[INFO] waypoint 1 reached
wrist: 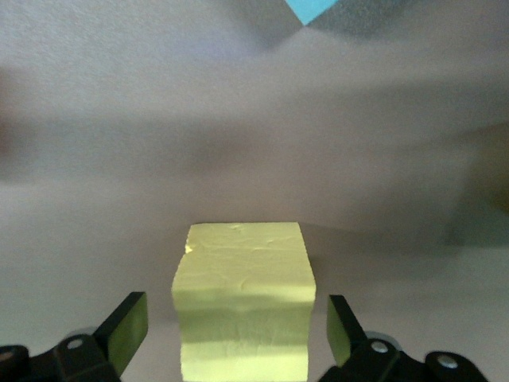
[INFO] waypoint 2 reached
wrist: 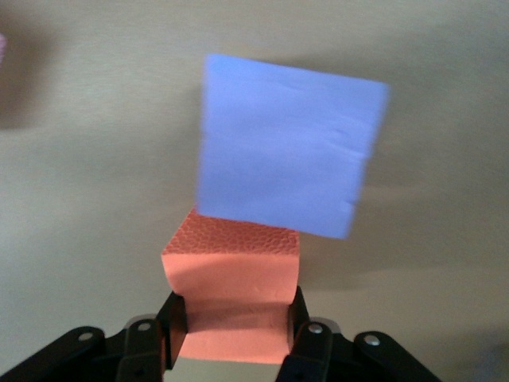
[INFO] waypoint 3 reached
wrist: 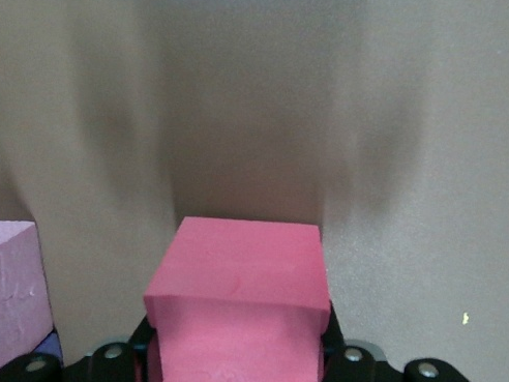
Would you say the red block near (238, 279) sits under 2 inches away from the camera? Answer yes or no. No.
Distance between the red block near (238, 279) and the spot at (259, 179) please 2.2 inches.
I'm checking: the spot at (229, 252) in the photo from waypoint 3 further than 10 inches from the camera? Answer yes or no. No.
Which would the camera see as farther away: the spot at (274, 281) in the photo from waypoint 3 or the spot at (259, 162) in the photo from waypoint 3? The spot at (259, 162) in the photo from waypoint 3.
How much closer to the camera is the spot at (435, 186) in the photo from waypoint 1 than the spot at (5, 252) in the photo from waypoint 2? 1.9 inches.
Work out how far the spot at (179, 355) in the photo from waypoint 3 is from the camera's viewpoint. 5.2 inches.
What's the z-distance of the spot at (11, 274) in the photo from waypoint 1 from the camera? 7.5 inches.
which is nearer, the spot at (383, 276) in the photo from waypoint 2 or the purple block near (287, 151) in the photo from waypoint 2 The purple block near (287, 151) in the photo from waypoint 2.
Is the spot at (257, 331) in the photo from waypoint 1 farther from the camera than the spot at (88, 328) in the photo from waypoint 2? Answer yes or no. Yes.
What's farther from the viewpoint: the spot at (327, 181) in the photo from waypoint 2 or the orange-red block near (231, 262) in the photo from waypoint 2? The orange-red block near (231, 262) in the photo from waypoint 2.
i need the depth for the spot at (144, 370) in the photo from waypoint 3 4.9 inches.
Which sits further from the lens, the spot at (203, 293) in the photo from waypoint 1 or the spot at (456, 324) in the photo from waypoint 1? The spot at (456, 324) in the photo from waypoint 1.
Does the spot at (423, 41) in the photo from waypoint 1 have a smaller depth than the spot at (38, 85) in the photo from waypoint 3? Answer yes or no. Yes.
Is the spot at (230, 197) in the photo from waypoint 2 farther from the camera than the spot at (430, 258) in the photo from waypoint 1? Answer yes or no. No.
